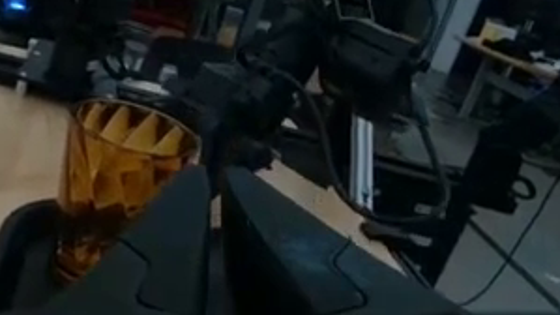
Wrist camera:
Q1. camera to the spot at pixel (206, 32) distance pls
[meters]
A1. Estimated at 3.407 m.

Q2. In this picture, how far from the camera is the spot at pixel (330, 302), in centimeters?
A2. Close to 6.4 cm.

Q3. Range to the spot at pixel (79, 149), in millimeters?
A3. 383 mm.

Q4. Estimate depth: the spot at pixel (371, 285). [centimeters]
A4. Somewhere near 6.9 cm.

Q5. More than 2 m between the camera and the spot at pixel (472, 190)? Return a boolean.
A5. false

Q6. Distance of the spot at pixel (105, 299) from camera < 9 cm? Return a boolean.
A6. true

